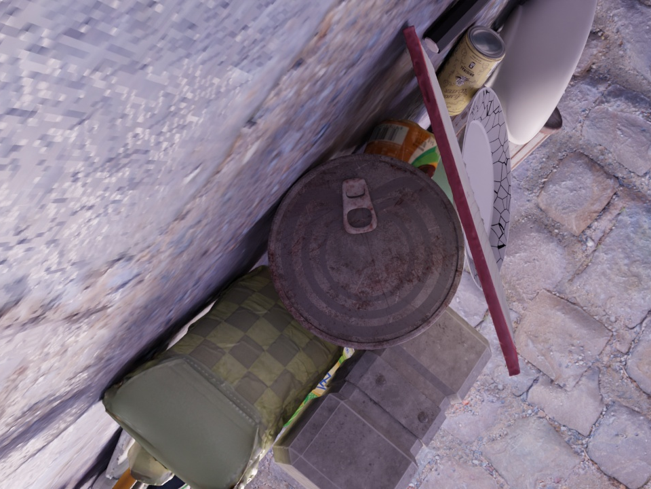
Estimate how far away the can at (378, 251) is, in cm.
43.0
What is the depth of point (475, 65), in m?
0.533
